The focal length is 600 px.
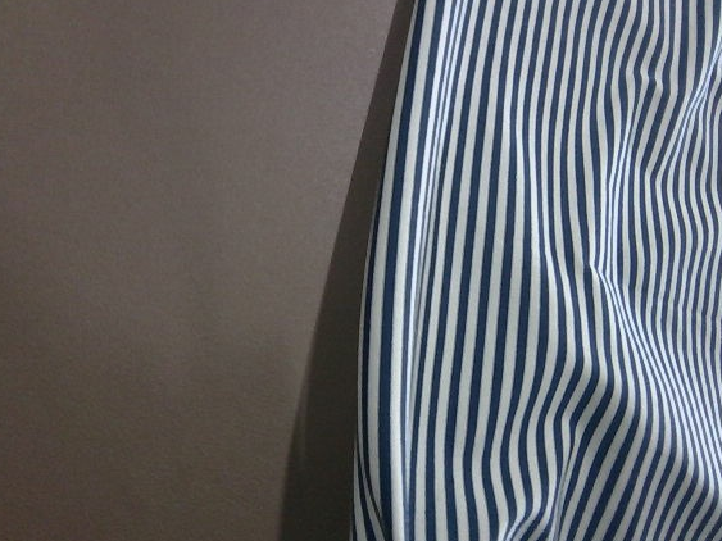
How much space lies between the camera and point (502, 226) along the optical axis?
19.6 centimetres

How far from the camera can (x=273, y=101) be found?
18.1 centimetres

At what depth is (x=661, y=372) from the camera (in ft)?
0.708

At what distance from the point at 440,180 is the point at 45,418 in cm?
13.1

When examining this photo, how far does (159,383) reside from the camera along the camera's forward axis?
0.157 metres

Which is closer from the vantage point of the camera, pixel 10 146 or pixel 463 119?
pixel 10 146

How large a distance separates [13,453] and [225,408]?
2.02 inches

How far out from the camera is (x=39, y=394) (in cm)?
14.6

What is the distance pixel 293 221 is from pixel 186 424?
0.213ft

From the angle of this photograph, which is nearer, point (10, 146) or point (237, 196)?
point (10, 146)

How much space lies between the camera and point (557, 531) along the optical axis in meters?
0.191

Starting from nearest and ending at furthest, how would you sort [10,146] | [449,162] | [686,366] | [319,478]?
[10,146], [319,478], [449,162], [686,366]

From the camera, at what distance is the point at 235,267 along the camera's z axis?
0.170 meters

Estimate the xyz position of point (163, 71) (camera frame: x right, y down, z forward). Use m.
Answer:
(-0.056, -0.056, 0.168)

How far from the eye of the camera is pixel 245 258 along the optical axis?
0.171 m

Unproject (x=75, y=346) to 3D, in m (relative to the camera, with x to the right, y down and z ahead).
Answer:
(-0.072, 0.019, 0.150)

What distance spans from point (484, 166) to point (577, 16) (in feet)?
0.278

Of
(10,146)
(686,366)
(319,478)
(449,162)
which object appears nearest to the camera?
(10,146)

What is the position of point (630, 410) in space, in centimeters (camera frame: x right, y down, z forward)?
(9.1, 4.7, 20.2)

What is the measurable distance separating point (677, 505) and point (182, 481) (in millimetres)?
171

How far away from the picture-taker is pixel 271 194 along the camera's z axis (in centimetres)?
17.7

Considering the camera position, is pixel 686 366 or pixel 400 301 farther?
pixel 686 366

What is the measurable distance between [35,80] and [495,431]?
0.538 feet
